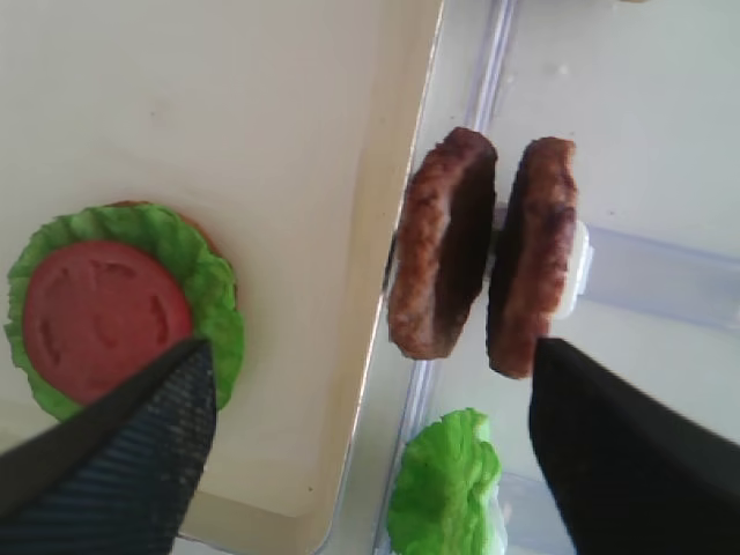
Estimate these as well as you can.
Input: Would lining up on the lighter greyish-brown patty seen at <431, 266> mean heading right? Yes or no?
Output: yes
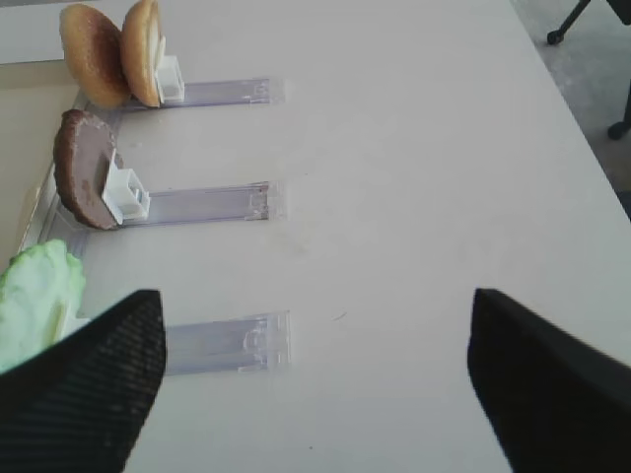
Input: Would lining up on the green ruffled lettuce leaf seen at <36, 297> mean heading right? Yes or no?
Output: no
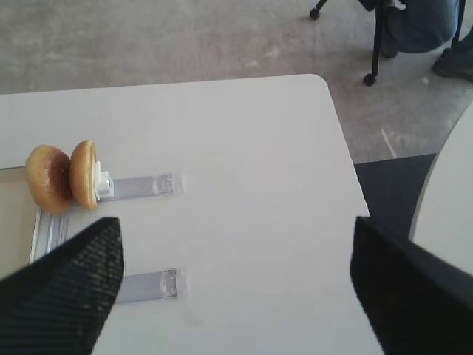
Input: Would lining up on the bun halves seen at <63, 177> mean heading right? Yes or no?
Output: no
